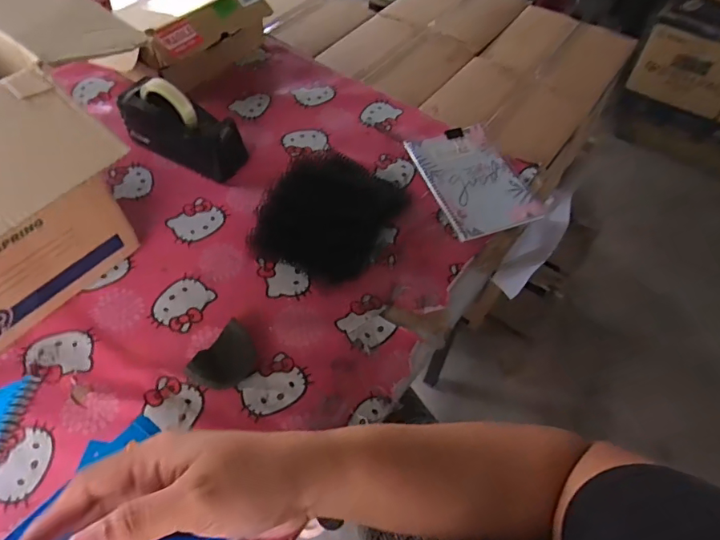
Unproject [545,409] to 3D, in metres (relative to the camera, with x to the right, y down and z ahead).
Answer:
(0.538, 0.403, 1.421)

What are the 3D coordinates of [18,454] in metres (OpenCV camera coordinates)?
(-0.384, 0.208, 0.551)

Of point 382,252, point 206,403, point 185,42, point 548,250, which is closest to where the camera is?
point 206,403

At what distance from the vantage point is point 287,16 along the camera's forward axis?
1.123 m

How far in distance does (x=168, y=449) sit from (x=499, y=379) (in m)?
1.298

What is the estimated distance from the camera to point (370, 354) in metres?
0.645

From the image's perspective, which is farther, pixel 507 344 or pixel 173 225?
pixel 507 344

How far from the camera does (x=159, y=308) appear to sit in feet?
2.208

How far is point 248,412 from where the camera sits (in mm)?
596

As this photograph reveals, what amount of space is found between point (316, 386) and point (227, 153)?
403 mm

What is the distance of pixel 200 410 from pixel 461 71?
861 millimetres

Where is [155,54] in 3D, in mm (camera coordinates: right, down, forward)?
(-348, -367, 835)

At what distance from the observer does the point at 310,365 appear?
2.069ft

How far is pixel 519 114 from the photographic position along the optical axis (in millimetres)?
976

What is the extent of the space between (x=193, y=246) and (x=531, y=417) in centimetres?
113.1

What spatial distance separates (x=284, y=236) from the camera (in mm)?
721

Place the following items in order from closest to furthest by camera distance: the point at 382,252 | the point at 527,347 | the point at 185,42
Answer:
the point at 382,252
the point at 185,42
the point at 527,347

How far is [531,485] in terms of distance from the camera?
0.330 m

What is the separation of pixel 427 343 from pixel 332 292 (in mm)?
149

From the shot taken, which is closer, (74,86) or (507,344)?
(74,86)

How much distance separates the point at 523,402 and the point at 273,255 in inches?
40.56

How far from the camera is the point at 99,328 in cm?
65.1

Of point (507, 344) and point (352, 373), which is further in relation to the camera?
point (507, 344)
